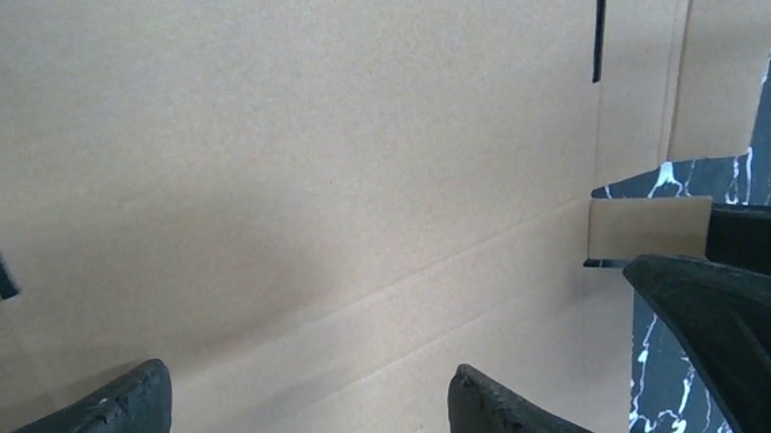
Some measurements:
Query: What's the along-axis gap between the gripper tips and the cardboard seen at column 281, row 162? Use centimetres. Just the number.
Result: 4.6
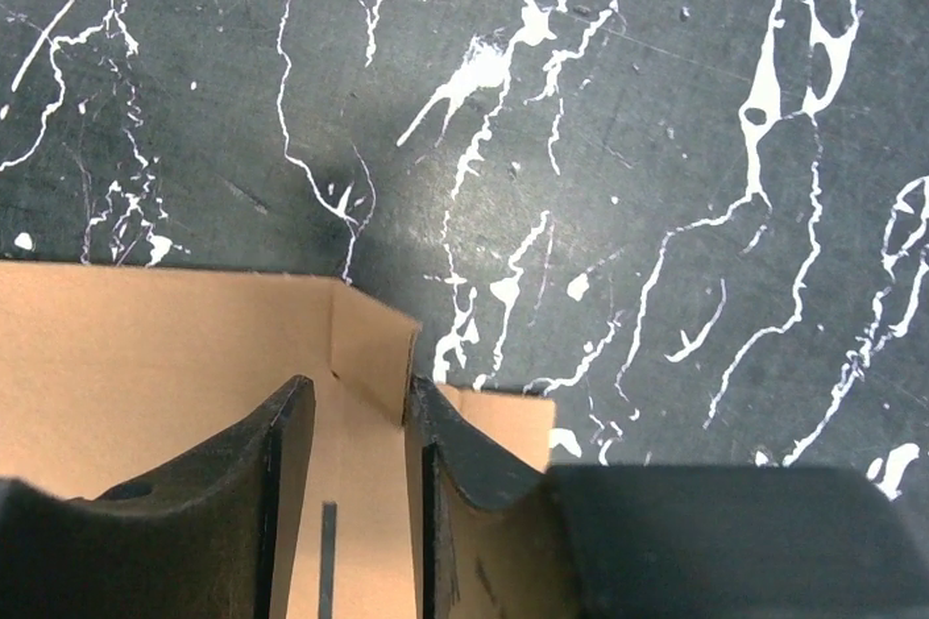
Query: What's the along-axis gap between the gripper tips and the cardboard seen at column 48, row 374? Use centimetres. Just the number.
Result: 1.2
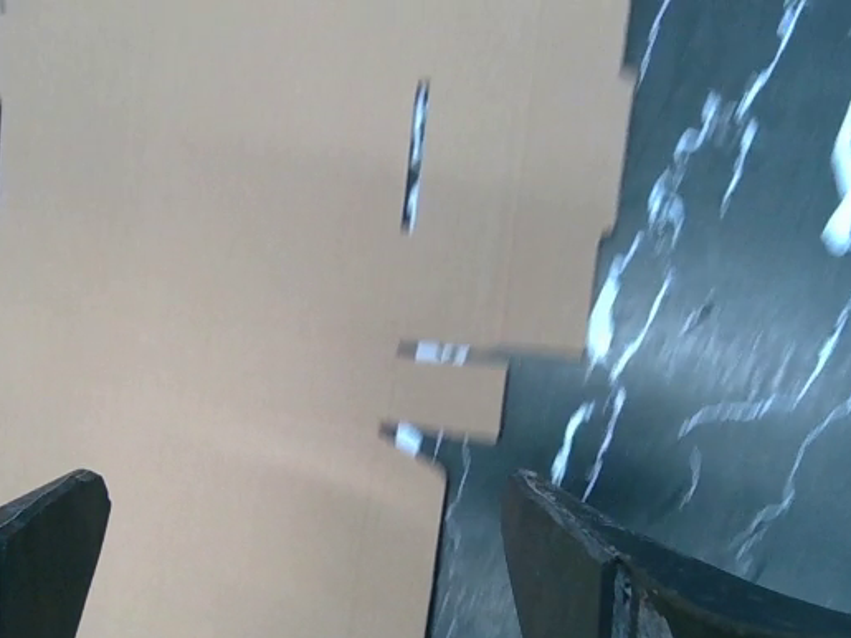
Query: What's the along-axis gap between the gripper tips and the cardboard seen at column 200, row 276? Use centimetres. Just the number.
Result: 13.8
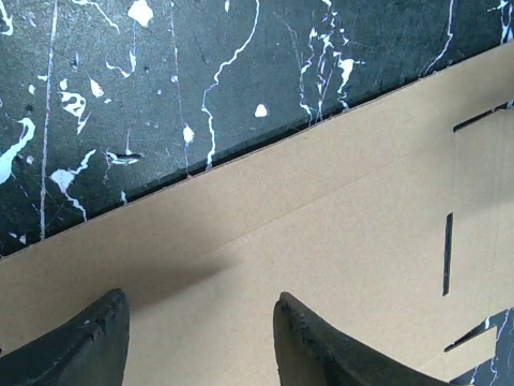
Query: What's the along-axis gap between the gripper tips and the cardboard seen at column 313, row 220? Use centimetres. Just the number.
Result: 3.9
